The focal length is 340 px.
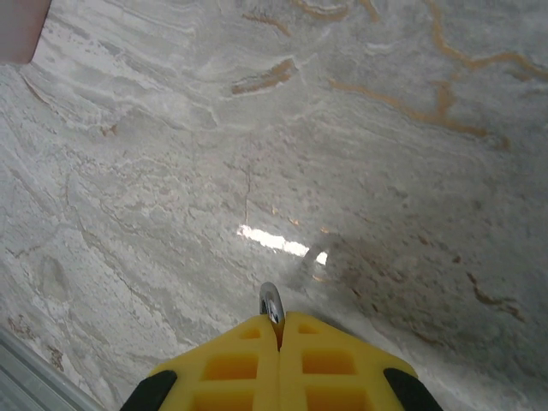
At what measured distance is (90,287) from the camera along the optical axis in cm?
18.1

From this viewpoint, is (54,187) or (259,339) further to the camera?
(54,187)

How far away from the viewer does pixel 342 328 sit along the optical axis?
0.109 metres

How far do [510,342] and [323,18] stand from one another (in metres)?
0.100

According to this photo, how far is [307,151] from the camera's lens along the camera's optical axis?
0.337 feet

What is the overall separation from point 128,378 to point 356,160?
0.171 metres

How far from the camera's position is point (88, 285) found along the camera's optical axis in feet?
0.596

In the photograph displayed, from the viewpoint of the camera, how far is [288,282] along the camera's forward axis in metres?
0.116

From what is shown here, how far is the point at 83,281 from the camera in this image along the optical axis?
18.3 centimetres

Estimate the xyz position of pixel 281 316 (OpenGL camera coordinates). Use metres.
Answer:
(0.002, -0.029, -0.088)

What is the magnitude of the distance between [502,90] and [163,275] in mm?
138

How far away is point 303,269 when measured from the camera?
0.112 meters

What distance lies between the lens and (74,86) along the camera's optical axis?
0.152 metres

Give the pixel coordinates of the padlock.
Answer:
(271, 301)

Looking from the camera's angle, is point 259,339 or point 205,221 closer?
point 259,339

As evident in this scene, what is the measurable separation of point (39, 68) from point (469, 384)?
219 mm

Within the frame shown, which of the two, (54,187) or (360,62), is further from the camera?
(54,187)

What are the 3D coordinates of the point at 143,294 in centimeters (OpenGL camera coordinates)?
(-6.3, -4.2, -15.8)
